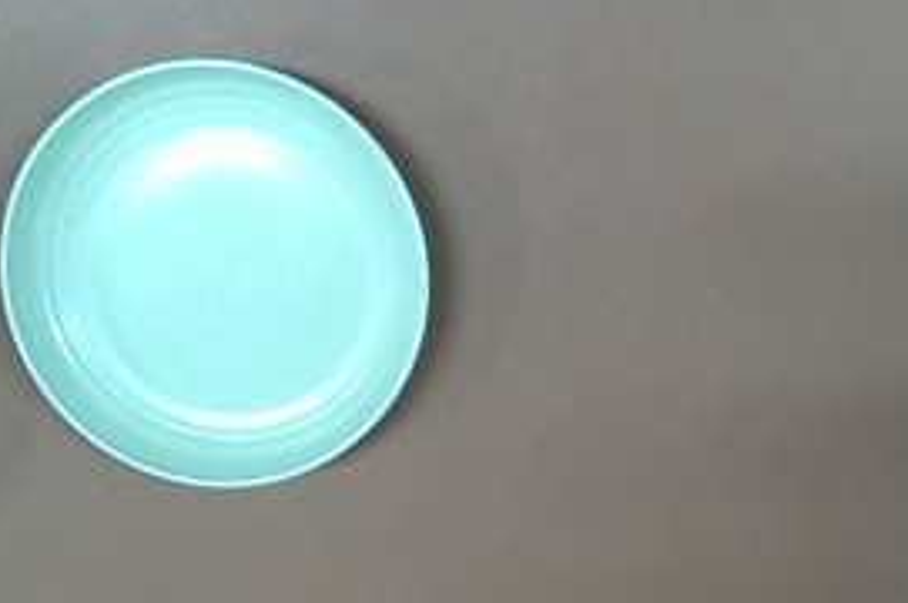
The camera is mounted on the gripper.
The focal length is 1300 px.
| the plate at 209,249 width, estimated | 19.7cm |
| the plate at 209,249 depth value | 61.3cm |
